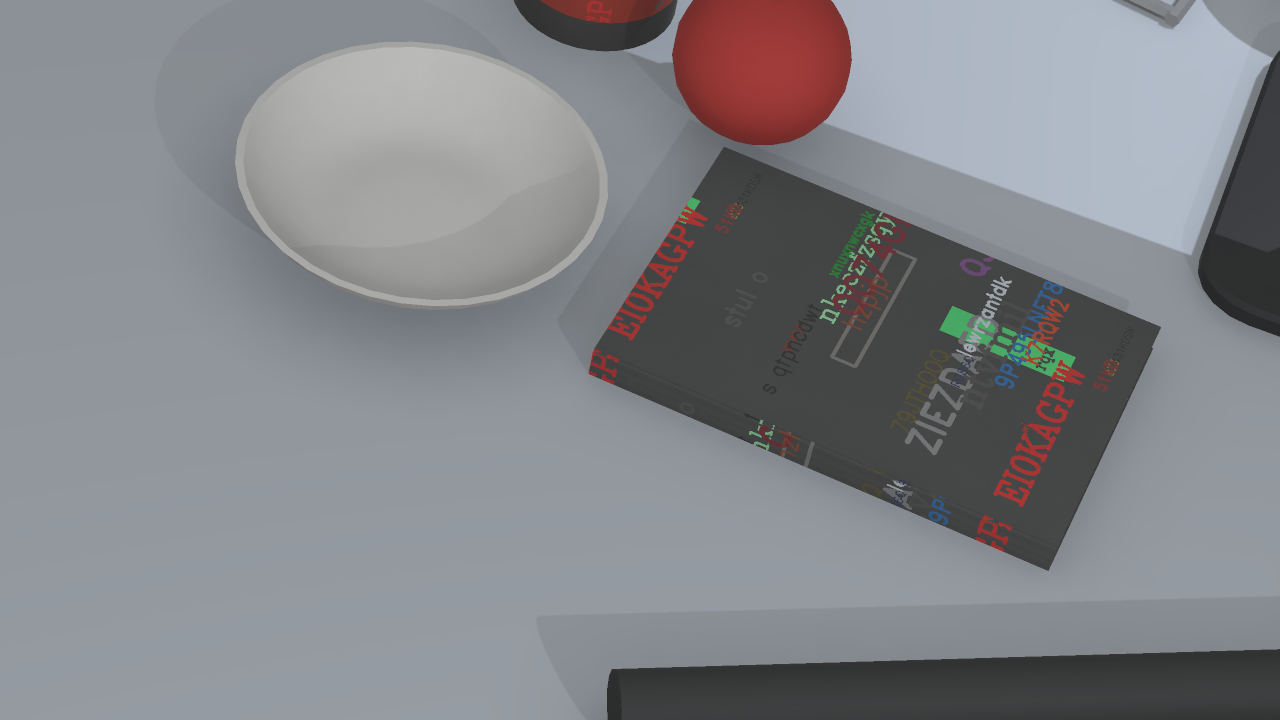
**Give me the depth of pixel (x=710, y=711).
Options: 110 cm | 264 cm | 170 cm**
110 cm

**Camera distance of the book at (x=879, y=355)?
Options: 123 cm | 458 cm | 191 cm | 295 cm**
123 cm

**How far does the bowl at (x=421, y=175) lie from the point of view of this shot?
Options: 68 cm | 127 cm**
127 cm

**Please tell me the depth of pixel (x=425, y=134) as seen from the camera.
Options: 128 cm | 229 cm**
128 cm

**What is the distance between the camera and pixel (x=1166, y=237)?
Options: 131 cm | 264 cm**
131 cm

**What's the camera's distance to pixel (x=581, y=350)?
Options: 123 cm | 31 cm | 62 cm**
123 cm

